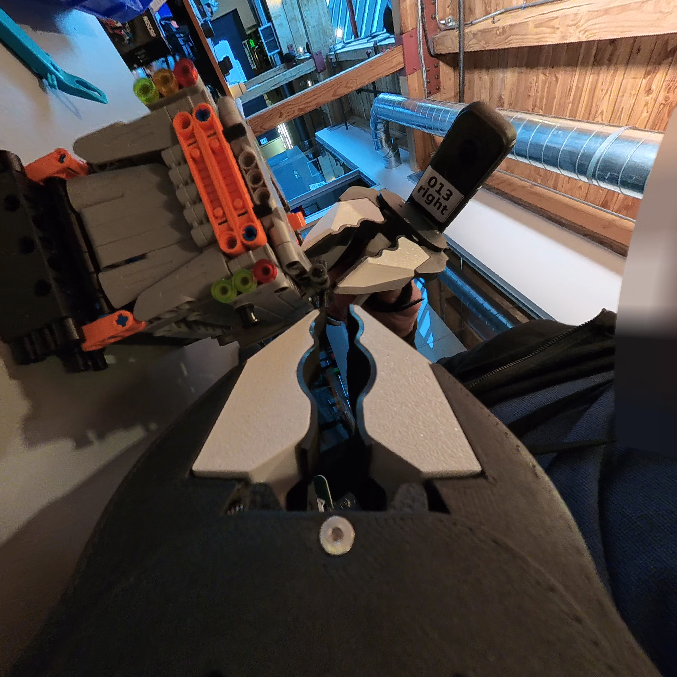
So how far away from us is the small dark pin at (319, 278) in this picture? [centimeters] Leave out the unit. 13.0
How far is pixel (52, 249) to the small dark pin at (319, 278)? [centimeters] Leave out the unit. 10.1
Estimate the camera's range to pixel (52, 249). [centimeters] Leave out the unit. 10.6
closer one? pixel (539, 332) / pixel (8, 305) pixel (8, 305)
Quick one: pixel (630, 34) nearer the lens than pixel (532, 79)? Yes.
How far from pixel (8, 305) is pixel (539, 332)? [centimeters] Leave out the unit. 45.0
